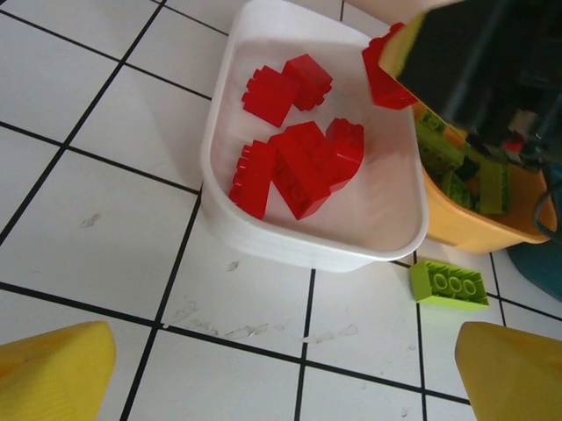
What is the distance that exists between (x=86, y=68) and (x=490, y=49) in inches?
11.16

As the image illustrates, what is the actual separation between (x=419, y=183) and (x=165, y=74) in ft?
0.770

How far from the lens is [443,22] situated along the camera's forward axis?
168 millimetres

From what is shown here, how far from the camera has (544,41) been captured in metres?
0.141

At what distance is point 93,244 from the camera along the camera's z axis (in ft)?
0.716

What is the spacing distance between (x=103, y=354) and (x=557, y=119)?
199mm

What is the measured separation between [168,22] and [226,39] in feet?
0.192

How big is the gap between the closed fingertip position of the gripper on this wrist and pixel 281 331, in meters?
0.152

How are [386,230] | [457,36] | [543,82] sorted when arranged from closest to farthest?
[543,82] → [457,36] → [386,230]

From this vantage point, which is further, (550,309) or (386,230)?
(550,309)

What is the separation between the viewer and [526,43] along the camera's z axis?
6.13 inches

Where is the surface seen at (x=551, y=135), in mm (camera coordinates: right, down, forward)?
(126, -36, 159)

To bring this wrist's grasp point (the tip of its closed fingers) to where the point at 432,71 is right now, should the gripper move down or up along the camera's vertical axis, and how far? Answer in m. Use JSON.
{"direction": "up", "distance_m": 0.104}

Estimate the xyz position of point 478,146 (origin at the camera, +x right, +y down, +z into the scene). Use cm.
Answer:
(12.5, -4.2, 21.6)

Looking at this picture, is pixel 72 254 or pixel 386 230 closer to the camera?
pixel 72 254

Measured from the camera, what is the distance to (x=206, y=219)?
0.823 ft

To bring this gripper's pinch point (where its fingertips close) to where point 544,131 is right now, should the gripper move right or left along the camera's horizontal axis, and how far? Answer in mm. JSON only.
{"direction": "right", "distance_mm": 114}

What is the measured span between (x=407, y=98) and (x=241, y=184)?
129 mm

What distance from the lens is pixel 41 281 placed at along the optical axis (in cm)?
19.8

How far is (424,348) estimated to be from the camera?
0.275 m

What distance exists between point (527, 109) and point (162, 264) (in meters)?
0.219

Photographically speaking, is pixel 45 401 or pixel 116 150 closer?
pixel 45 401

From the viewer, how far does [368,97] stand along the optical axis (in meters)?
0.363

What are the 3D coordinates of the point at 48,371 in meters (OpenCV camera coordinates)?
(-0.046, 0.032, 0.069)

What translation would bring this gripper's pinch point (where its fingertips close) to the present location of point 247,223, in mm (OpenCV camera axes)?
(-19, -28, 98)

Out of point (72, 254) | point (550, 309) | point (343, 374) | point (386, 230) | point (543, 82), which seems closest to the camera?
point (543, 82)

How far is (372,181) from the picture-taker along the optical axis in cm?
31.7
